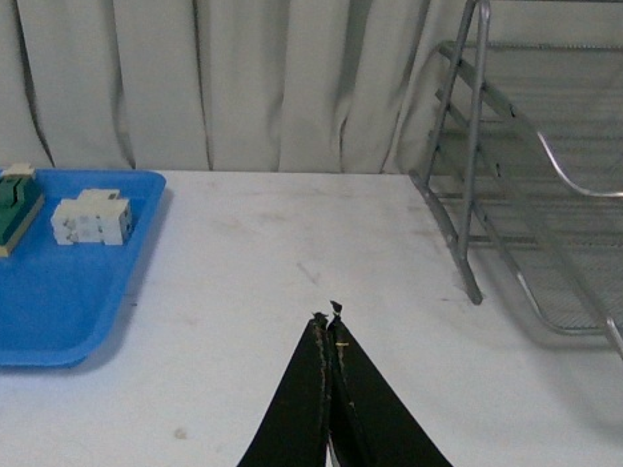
Is the green-and-cream block near [1, 212] more distant from the camera than 300 millimetres?

Yes.

Along the viewing direction, how far away is the point at [109, 451]?

Roughly 363 millimetres from the viewpoint.

Where along the depth axis is the point at [79, 353], counting from the camera?

Estimated at 393 millimetres.

Estimate the distance between the camera and the point at [28, 31].

Roughly 583 millimetres.

The point at [304, 79] farther than the white component near [91, 217] by?

95 millimetres farther.

